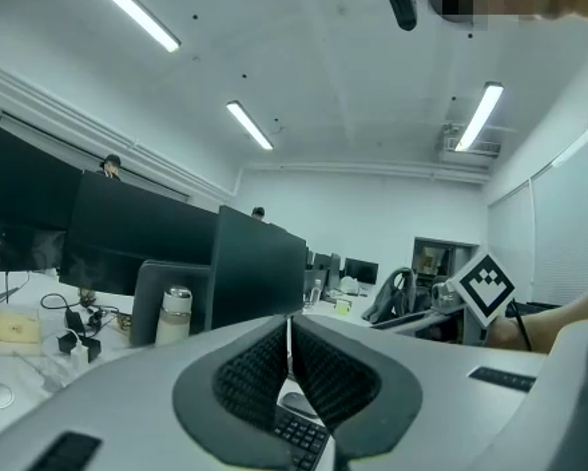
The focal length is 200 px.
Compute the depth of the spot at pixel (449, 233) in camera coordinates. I need it in metres. Roughly is fine.
Answer: 3.1 m
Tell me the distance from the viewpoint to the spot at pixel (199, 82). I need it in metres. Roughly is fine.
Answer: 2.4 m
Distance of the spot at pixel (199, 82) relative to the spot at pixel (344, 94) in metres? Roughly is fine.
Answer: 2.3 m
Along the viewing direction, how far away is the spot at pixel (345, 107) in metres? Roughly is fine.
Answer: 2.8 m
